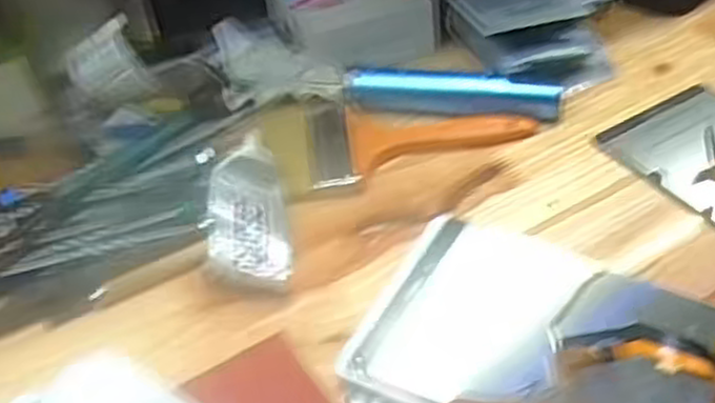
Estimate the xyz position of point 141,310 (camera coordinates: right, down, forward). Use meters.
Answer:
(-0.113, 0.059, 0.454)

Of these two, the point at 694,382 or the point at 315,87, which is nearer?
the point at 694,382

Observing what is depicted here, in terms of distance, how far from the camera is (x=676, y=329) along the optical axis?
0.388 meters

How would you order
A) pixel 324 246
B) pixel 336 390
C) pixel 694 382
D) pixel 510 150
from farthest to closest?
1. pixel 510 150
2. pixel 324 246
3. pixel 336 390
4. pixel 694 382

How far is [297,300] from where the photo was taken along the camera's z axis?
17.85 inches

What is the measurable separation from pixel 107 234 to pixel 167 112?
11.6 centimetres

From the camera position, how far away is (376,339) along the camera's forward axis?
16.23 inches

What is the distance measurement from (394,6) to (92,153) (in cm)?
24.0

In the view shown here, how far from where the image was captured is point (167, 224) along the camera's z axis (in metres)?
0.496

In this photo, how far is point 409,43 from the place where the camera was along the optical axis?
24.55 inches

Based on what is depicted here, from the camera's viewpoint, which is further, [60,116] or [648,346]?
[60,116]

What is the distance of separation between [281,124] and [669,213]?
0.260 metres

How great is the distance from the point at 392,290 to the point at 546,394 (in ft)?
0.334

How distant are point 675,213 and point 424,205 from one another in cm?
15.7

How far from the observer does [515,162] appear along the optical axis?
0.524 m

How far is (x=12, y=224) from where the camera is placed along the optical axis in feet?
1.611

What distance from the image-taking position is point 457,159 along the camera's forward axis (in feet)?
1.729

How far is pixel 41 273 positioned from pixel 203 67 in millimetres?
185

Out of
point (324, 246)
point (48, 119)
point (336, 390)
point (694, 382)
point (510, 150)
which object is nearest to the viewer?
point (694, 382)

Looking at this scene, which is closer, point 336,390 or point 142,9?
point 336,390

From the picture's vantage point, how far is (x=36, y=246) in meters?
0.485

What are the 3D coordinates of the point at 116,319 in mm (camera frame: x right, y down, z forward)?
(-125, 63, 453)

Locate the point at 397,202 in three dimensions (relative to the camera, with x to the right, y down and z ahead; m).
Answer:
(0.026, 0.001, 0.504)
